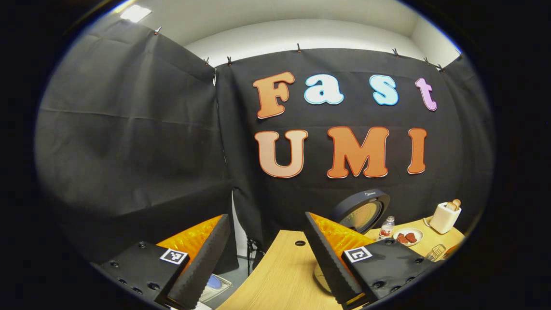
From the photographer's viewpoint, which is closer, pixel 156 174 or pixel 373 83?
pixel 156 174

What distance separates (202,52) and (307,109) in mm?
1225

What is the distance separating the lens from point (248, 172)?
1028mm

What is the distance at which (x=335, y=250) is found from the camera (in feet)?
0.27

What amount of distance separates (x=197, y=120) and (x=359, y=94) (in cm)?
96.8

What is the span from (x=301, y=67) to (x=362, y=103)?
18.68 inches

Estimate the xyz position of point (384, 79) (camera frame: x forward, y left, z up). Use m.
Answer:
(0.703, -0.734, 0.545)

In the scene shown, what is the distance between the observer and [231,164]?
3.270ft

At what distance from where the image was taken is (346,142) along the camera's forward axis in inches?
31.25

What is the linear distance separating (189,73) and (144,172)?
70.7cm

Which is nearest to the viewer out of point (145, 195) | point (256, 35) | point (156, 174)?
point (145, 195)

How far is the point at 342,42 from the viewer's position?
32.45 inches

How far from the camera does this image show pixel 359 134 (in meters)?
0.77

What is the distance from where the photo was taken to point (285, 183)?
92.7 centimetres

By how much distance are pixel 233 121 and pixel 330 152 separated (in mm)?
666

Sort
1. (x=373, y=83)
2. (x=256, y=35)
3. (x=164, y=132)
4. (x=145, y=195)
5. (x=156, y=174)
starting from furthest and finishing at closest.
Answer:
(x=256, y=35)
(x=373, y=83)
(x=164, y=132)
(x=156, y=174)
(x=145, y=195)

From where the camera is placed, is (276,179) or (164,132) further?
(276,179)

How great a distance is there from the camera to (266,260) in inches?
22.41

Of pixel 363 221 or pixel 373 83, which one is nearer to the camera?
pixel 363 221

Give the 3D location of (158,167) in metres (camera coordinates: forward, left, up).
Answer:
(0.472, 0.455, -0.060)

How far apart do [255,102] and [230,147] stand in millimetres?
383

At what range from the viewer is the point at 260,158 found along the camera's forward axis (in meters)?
0.97

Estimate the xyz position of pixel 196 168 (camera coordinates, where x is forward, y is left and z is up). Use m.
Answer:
(0.697, 0.396, -0.082)
